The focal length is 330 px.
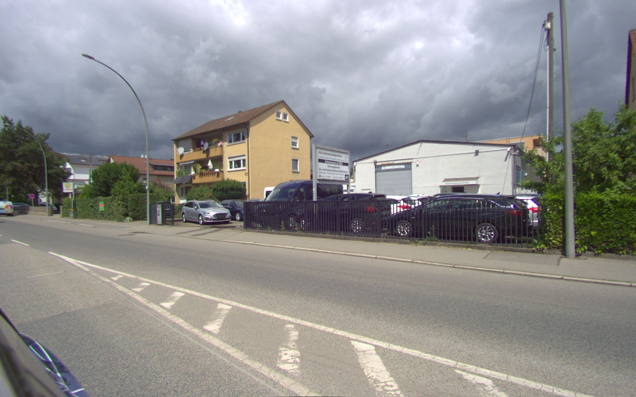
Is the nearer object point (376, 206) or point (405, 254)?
point (405, 254)

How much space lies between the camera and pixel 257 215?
16.2m

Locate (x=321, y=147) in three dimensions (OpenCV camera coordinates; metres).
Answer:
(0.34, -2.05, 14.03)

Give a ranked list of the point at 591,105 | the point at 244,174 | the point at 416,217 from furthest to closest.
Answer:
the point at 244,174
the point at 416,217
the point at 591,105

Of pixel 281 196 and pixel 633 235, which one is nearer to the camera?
pixel 633 235

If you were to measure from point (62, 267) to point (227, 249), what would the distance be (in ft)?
14.2

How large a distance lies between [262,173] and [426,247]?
2679 cm

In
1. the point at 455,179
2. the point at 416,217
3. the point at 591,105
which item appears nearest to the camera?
the point at 591,105

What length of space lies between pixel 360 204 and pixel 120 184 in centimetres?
2137

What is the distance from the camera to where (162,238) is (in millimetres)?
14981

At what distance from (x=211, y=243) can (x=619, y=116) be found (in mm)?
12743

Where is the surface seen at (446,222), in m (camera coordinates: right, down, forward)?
(4.11, 0.77, 10.22)

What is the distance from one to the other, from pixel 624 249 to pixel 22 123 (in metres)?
61.1

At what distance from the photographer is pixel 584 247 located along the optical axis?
7.89 m

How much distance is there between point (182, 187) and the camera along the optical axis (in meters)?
41.9

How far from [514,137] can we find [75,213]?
186 feet

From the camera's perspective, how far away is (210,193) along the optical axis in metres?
35.7

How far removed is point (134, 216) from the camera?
25044 millimetres

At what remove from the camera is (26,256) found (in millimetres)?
9516

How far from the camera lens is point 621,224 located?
24.4 feet

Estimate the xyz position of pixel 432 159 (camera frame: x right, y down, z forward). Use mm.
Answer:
(11100, -3429, 30679)

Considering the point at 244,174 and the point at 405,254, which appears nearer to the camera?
the point at 405,254

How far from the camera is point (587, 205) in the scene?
25.5ft
